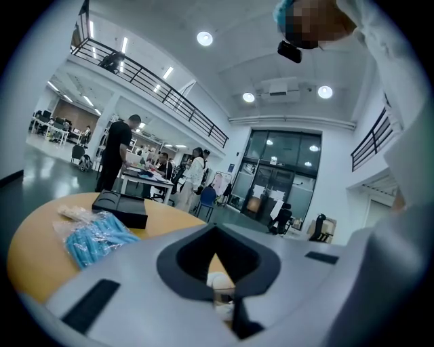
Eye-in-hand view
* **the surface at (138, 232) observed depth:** 34 centimeters
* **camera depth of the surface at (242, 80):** 305 centimeters
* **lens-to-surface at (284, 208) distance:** 206 centimeters
